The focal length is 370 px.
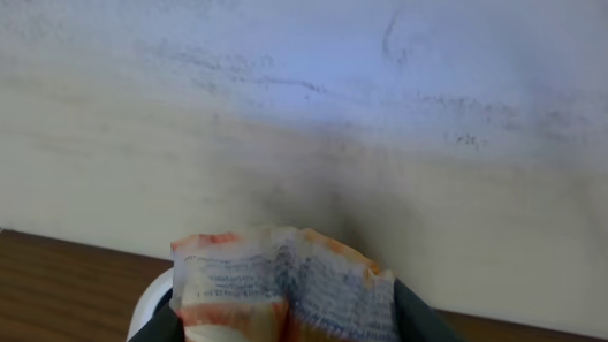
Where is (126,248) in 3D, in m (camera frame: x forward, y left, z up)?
(0.227, 0.112, -0.048)

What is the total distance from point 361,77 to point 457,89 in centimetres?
3.4

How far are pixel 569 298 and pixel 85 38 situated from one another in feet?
0.888

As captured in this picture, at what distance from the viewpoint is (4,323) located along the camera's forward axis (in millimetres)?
194

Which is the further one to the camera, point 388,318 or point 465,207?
point 465,207

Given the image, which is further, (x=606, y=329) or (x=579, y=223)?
(x=606, y=329)

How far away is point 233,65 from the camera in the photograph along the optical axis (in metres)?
0.136

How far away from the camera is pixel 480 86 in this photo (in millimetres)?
132

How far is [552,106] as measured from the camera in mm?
134

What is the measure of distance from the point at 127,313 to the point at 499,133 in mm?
211

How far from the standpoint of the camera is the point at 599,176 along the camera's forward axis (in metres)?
0.153

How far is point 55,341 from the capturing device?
192 millimetres

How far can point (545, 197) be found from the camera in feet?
0.535

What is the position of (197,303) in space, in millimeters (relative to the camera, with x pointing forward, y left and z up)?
(71, 21, -26)

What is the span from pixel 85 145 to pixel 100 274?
0.311ft

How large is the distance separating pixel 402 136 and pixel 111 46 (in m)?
0.116

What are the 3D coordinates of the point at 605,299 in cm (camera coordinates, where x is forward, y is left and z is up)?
(21.0, -16.4, -7.0)

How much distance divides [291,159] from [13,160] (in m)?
0.146

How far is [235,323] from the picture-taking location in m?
0.068

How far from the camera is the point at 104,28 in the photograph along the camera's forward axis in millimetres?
131

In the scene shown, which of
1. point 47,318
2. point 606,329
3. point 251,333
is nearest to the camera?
point 251,333

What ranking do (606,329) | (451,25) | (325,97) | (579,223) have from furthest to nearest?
(606,329)
(579,223)
(325,97)
(451,25)

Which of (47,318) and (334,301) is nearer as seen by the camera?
(334,301)
